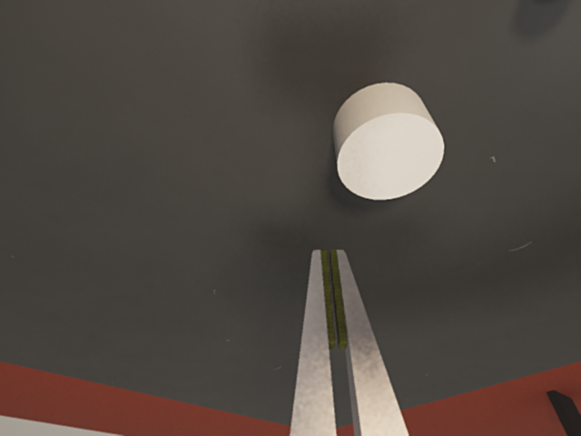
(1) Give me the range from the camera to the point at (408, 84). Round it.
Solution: 0.18 m
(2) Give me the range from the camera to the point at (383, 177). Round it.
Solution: 0.18 m
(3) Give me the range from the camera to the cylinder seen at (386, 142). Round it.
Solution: 0.17 m
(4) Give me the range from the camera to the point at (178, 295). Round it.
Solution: 0.34 m
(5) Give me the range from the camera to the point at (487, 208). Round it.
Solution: 0.24 m
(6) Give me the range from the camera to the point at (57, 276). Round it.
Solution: 0.32 m
